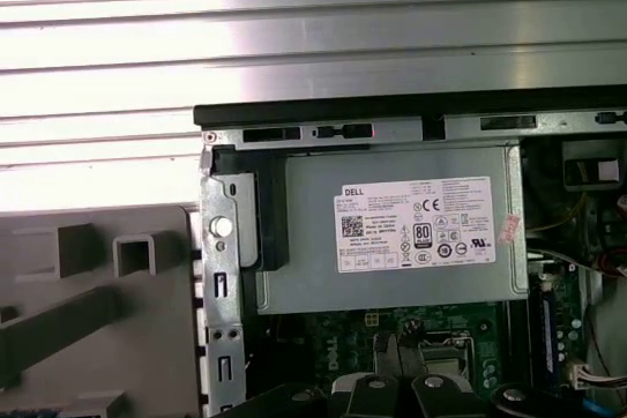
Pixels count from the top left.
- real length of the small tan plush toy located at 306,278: Not in view
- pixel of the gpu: Gpu not found
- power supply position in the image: 393,225
